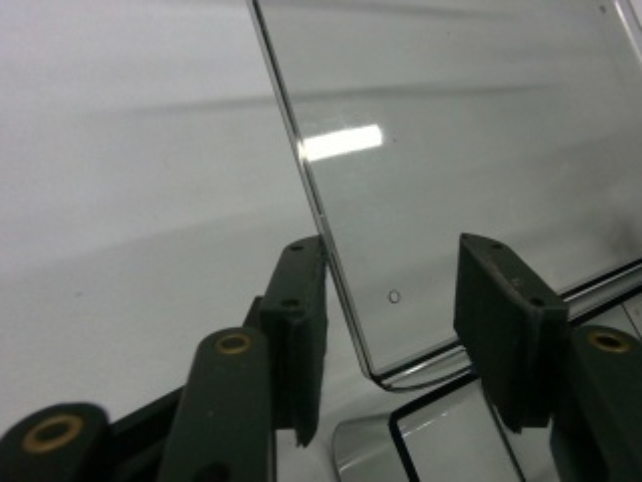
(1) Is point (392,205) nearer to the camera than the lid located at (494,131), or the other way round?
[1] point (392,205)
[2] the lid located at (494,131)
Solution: [1] point (392,205)
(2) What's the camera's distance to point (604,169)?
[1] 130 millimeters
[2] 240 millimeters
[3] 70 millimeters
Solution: [2] 240 millimeters
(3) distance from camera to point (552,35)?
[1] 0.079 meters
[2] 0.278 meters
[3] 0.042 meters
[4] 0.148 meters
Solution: [2] 0.278 meters
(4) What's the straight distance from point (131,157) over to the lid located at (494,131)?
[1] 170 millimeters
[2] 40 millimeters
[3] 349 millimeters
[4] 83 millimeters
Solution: [1] 170 millimeters
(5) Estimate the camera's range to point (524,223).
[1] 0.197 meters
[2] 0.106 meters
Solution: [1] 0.197 meters
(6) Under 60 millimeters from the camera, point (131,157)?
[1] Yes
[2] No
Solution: [2] No
